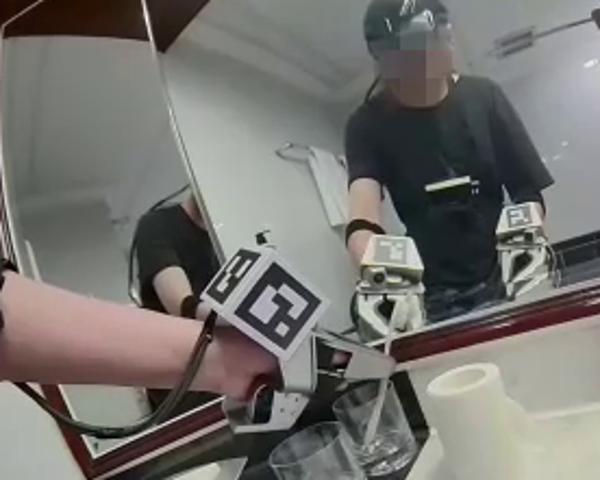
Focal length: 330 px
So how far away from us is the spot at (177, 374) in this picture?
247 mm.
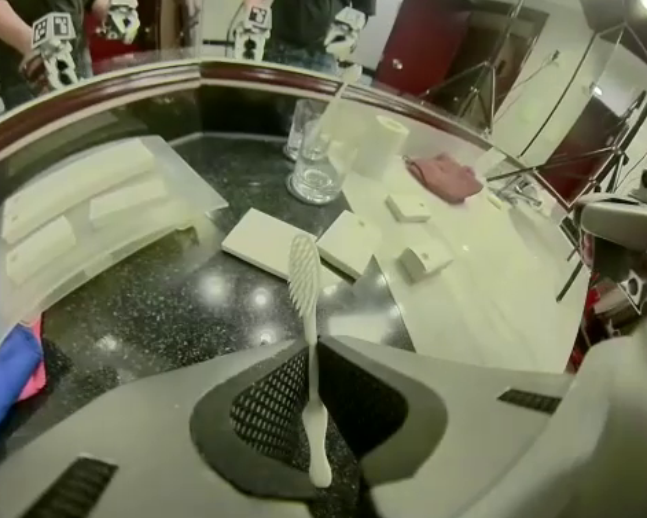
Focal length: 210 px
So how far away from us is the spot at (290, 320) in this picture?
188 mm.
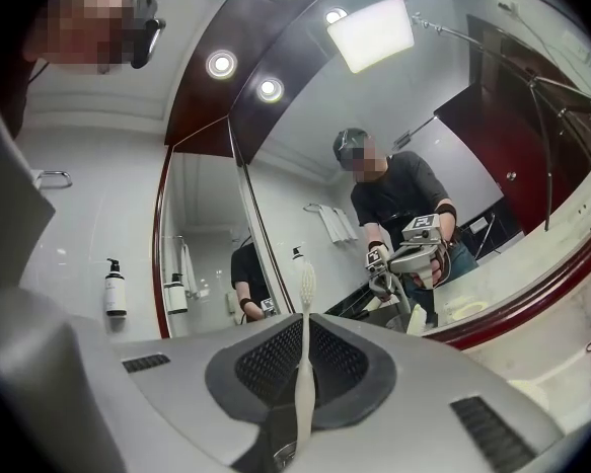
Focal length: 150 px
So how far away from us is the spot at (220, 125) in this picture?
698 mm.
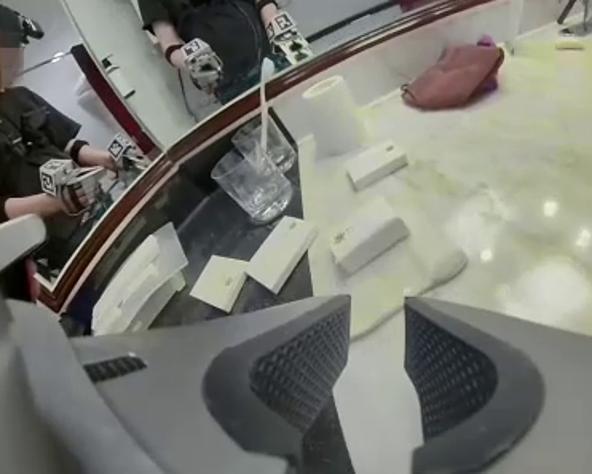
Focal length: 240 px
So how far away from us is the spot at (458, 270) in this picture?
160 mm.
